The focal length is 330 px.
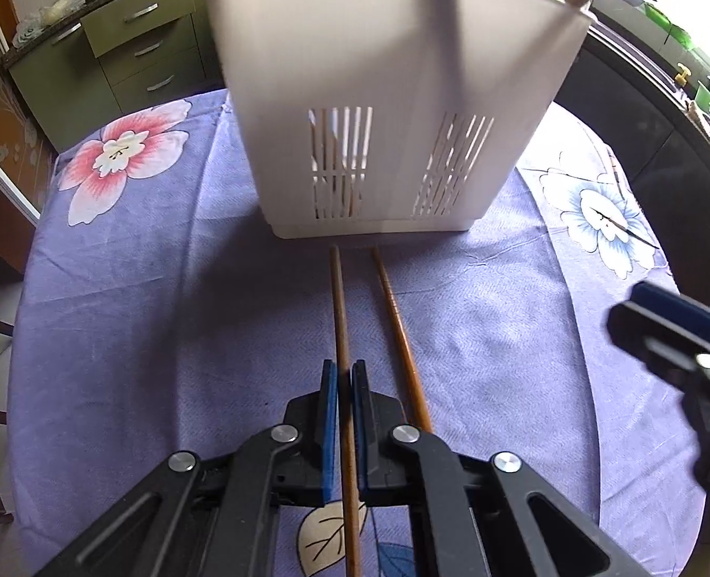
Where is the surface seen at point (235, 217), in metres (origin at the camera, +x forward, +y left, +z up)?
(0.200, 0.078, 0.047)

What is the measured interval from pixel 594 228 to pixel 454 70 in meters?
0.215

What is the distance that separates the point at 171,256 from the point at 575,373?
0.271 m

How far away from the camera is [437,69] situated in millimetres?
94

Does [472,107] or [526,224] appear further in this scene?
[526,224]

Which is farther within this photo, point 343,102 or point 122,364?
point 122,364

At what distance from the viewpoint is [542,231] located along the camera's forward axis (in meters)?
0.212

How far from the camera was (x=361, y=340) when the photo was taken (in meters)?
0.172

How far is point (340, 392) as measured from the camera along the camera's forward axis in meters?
0.119

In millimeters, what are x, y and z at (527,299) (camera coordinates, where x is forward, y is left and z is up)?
(190, -111, -7)

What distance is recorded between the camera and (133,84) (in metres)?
1.052

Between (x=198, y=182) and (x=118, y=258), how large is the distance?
3.19 inches

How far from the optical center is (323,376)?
0.110 m

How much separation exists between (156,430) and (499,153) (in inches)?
8.96

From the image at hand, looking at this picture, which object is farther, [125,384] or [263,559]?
[125,384]

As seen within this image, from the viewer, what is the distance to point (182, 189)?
0.687ft

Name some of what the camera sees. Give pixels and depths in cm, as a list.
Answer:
- white slotted utensil holder (388, 103): 10.9 cm
- purple flowered tablecloth (160, 326): 16.6 cm

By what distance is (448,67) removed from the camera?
3.66 inches
